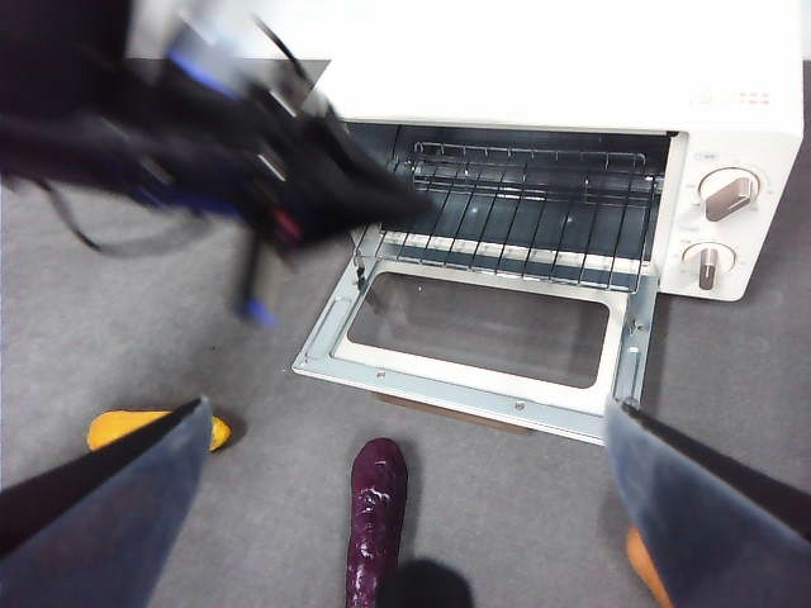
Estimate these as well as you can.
- The dark purple eggplant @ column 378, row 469 is to the right of the end effector, true? (Y/N)
- N.
- How far is it, along the gripper's heading, from the fingertips to the dark purple eggplant? Roughly is fine. Reply in plain English.
- Something like 25 centimetres.
- Which vertical adjustment, up or down in the camera picture, aims the jaws straight at the dark purple eggplant? Reply in plain English.
- Nudge it down.
